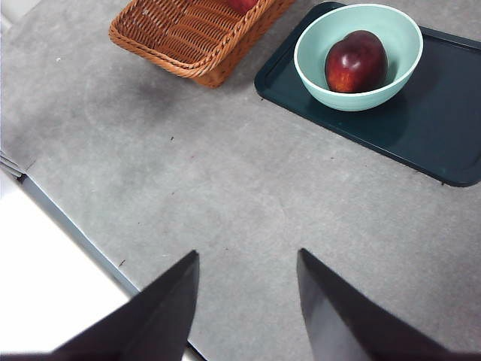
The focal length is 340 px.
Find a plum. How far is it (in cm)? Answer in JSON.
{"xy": [355, 61], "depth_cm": 32.9}
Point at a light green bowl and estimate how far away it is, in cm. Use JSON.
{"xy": [397, 37], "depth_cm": 35.0}
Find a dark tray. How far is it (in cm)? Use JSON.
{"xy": [444, 113], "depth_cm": 34.0}
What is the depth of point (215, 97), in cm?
43.6
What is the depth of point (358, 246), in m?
0.309
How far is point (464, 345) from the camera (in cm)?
25.6
